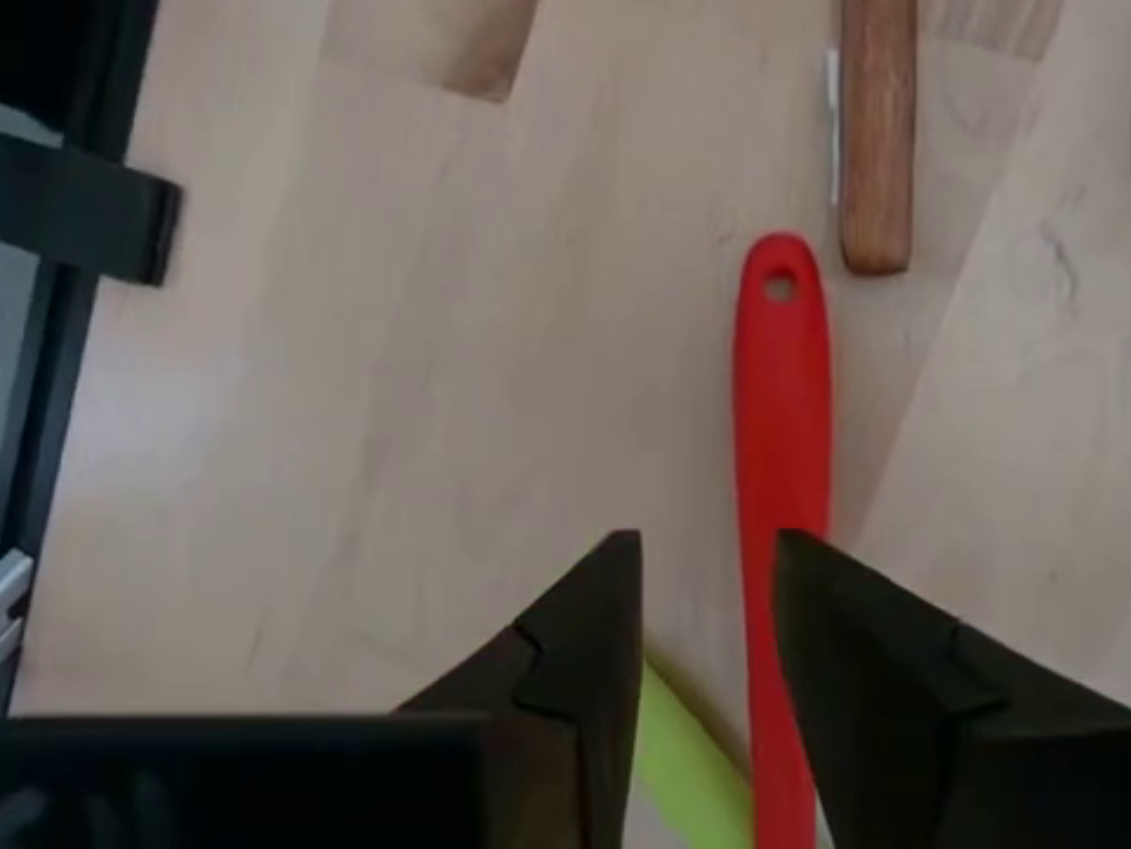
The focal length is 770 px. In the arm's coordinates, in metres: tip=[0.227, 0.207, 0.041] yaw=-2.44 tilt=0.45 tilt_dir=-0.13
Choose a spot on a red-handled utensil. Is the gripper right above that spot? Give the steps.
Red-handled utensil: pixel (783, 449)
Going straight down, the gripper lands at: (745, 526)
Gap right in the image ≈ 0.007 m
Gap up in the image ≈ 0.015 m
Image right, in the arm's axes = (cos(yaw), sin(yaw)) = (cos(-2.44), sin(-2.44)) = (-0.764, -0.645)
Image up, in the arm's axes = (-sin(yaw), cos(yaw)) = (0.645, -0.764)
Move = gap right × image right + gap up × image up = 0.007 × (-0.764, -0.645) + 0.015 × (0.645, -0.764) = (0.004, -0.016) m
New position = tip + move = (0.227, 0.207) + (0.004, -0.016) = (0.231, 0.191) m
Length of the move = √(0.004² + (-0.016)²) = 0.016 m
Lined up (within 0.02 m)? 0.016 < 0.02, so yes
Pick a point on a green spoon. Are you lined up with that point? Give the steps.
Green spoon: pixel (684, 736)
Going straight down, the gripper lands at: (745, 526)
Gap right in the image ≈ -0.011 m
Gap up in the image ≈ -0.041 m
Image right, in the arm's axes = (cos(yaw), sin(yaw)) = (cos(-2.44), sin(-2.44)) = (-0.764, -0.645)
Image up, in the arm's axes = (-sin(yaw), cos(yaw)) = (0.645, -0.764)
Move = gap right × image right + gap up × image up = -0.011 × (-0.764, -0.645) + (-0.041) × (0.645, -0.764) = (-0.018, 0.038) m
New position = tip + move = (0.227, 0.207) + (-0.018, 0.038) = (0.209, 0.245) m
Length of the move = √((-0.018)² + 0.038²) = 0.042 m
Lined up (within 0.02 m)? 0.042 ≥ 0.02, so no
